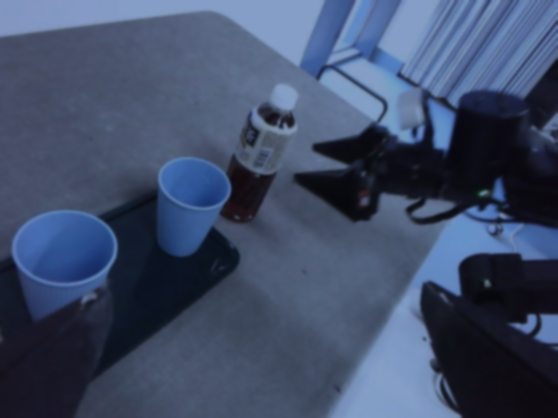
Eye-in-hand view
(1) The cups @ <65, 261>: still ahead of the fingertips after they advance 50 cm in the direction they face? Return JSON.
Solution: {"estimate": false}
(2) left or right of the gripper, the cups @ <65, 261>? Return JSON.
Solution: {"estimate": "left"}
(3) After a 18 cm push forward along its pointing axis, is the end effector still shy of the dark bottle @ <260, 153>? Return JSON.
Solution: {"estimate": true}
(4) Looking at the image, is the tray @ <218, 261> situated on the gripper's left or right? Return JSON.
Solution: {"estimate": "left"}
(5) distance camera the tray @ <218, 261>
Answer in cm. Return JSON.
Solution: {"estimate_cm": 56.3}
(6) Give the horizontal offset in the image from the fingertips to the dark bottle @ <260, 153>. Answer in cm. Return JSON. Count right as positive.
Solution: {"right_cm": -1.0}
